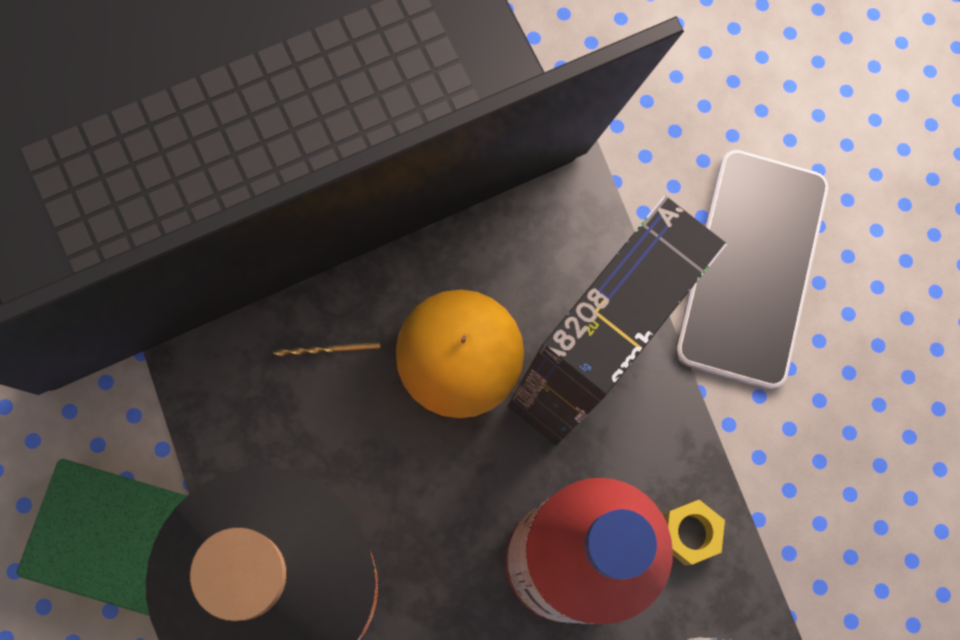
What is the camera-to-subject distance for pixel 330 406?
2.445ft

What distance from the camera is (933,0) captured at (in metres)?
0.834

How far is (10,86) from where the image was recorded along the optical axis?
763 millimetres

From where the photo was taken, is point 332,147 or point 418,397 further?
point 332,147

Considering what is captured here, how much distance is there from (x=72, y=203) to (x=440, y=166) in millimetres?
260

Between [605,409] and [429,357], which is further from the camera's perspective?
[605,409]

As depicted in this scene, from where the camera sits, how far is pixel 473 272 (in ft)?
2.525

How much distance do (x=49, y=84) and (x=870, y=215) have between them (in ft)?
1.679

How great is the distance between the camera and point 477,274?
0.770 meters

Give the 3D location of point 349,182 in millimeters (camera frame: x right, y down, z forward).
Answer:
(-57, -60, 555)

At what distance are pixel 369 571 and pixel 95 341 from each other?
0.231 m

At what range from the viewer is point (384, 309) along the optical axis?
0.761 meters

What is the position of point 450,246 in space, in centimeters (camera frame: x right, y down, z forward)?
(-1.8, -4.5, 77.2)

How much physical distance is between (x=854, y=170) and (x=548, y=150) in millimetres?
220

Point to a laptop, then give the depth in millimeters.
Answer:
[242,124], 767 millimeters

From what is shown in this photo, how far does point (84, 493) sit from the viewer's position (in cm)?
70.0

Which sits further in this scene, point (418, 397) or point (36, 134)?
point (36, 134)

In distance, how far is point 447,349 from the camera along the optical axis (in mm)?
690
